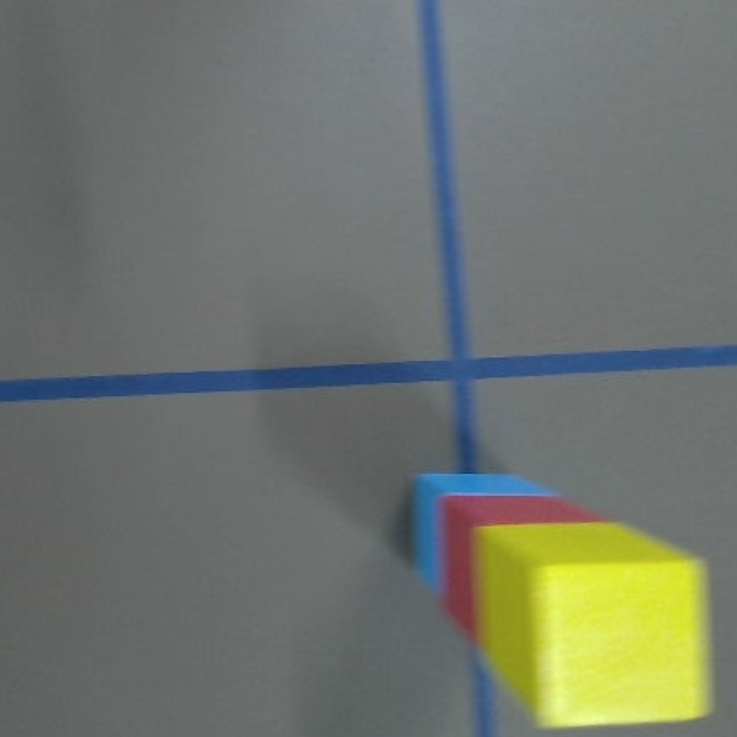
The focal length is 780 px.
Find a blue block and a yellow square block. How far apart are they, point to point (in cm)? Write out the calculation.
Blue block: pixel (432, 486), depth ~ 34.0 cm
Yellow square block: pixel (592, 607), depth ~ 22.1 cm
Offset across the image ~ 2.4 cm
Depth offset = 34.0 - 22.1 = 11.9 cm
Distance = sqrt(offset across the image**2 + depth offset**2) = sqrt(2.4**2 + 11.9**2) = 12.1 cm
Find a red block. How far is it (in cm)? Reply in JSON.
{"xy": [466, 511], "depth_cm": 29.3}
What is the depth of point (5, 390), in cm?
35.3
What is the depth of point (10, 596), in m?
0.358
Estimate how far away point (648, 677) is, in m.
0.221
